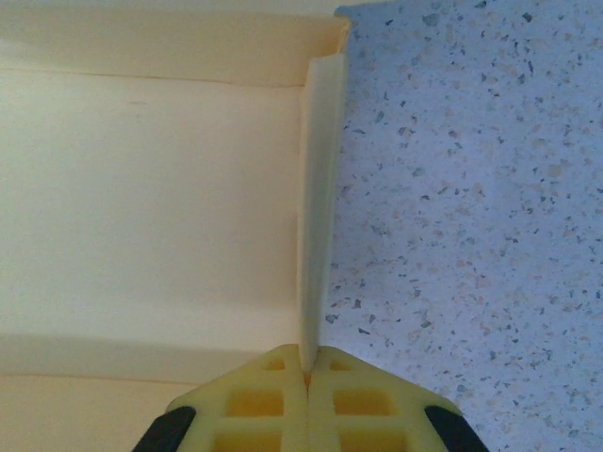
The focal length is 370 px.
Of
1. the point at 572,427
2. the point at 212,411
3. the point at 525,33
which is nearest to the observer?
the point at 212,411

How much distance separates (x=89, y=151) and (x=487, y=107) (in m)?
0.120

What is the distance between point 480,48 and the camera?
0.106 m

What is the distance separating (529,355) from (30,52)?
181 mm

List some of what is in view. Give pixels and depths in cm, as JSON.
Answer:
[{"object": "box", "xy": [151, 207], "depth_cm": 11.3}]

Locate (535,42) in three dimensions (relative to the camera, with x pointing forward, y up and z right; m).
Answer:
(0.106, 0.054, 0.067)

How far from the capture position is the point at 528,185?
114 mm

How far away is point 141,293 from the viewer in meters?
0.118

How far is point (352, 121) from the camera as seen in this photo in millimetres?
110

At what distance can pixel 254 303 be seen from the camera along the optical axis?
11.8 cm

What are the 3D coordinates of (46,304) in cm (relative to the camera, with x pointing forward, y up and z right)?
(11.9, -2.4, -8.4)

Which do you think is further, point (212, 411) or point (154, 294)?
point (154, 294)

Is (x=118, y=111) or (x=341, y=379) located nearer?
(x=341, y=379)

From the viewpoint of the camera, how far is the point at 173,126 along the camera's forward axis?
0.354ft

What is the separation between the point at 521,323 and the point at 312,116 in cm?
9.7

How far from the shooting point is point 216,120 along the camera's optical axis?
0.107 metres

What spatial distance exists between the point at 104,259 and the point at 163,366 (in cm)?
4.1

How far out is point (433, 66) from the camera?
0.351ft
